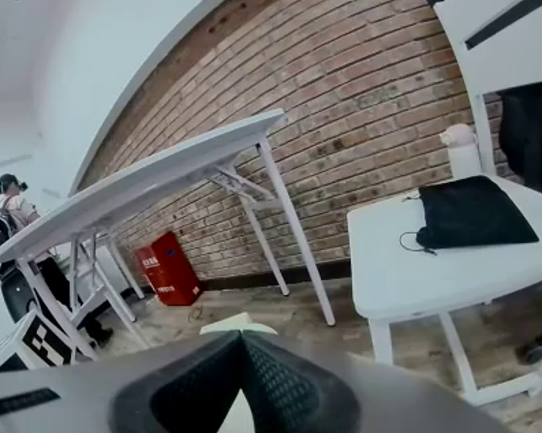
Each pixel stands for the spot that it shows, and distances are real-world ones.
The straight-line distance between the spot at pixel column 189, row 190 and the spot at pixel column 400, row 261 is 113.9 cm.
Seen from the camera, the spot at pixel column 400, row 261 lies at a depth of 27.2 cm.
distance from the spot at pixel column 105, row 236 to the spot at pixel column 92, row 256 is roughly 130.7 cm
